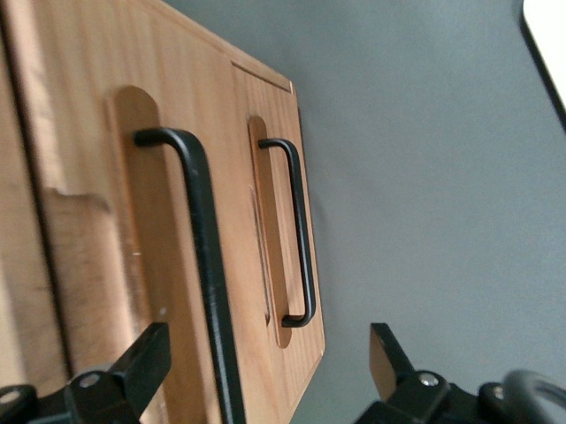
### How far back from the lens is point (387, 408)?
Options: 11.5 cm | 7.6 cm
7.6 cm

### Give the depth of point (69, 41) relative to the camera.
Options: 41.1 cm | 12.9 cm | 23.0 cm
12.9 cm

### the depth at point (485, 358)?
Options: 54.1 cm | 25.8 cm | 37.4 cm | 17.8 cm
37.4 cm

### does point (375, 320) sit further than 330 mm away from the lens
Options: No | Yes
Yes

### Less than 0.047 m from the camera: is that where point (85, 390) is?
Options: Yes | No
No

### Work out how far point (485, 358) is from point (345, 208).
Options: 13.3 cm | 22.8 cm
22.8 cm

